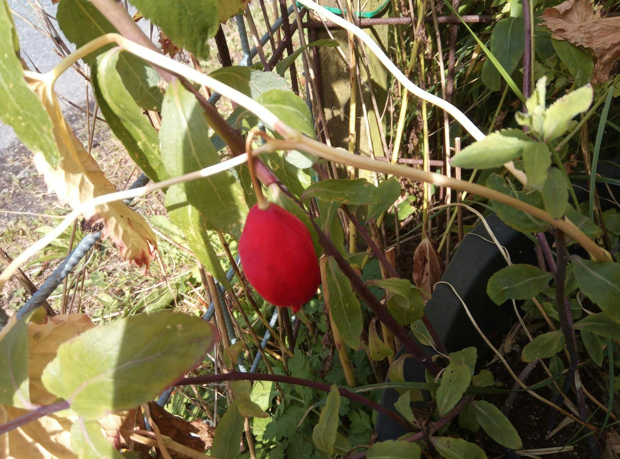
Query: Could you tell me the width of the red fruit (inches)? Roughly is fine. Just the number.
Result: 1
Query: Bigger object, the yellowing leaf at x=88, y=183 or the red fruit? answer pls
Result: yellowing leaf
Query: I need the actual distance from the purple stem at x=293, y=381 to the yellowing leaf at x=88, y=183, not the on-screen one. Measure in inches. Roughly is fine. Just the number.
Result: 6
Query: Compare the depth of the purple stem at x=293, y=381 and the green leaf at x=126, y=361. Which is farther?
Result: purple stem
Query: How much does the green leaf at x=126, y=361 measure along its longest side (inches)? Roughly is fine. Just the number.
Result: 3
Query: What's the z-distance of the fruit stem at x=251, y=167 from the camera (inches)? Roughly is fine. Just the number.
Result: 9
